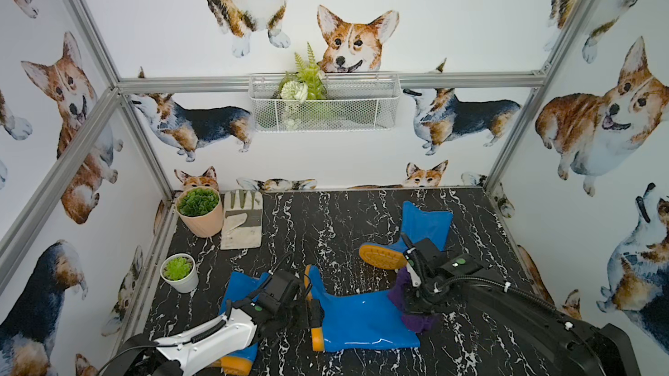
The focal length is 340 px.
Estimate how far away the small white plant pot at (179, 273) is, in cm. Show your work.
Edges: (160, 273), (198, 273)
Actual span ≈ 9.9 cm
Span in pixels = 198 − 160 = 38 px
Distance = focal length × actual span ÷ span in pixels = 340 × 9.9 ÷ 38 = 88.6 cm
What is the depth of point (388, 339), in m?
0.86
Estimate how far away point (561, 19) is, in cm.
85.0
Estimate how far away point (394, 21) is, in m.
0.86
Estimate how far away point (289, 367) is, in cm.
84.8
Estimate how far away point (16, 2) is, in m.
0.64
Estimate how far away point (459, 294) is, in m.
0.59
